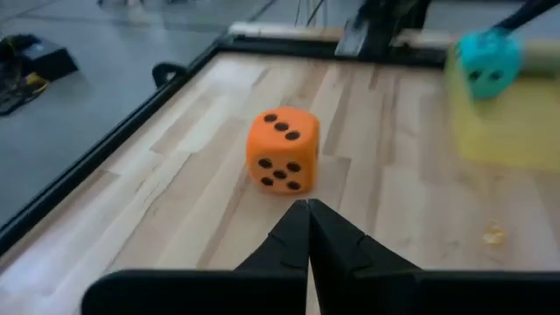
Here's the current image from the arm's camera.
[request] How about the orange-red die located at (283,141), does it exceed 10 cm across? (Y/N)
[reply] N
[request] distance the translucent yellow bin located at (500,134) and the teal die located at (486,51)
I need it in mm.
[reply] Just about 166 mm.
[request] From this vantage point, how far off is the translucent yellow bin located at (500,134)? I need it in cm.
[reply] The depth is 33.3 cm.
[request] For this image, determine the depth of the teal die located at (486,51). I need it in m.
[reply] 0.420 m, roughly.
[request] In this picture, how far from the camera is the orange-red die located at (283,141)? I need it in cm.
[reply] I'd estimate 31.3 cm.
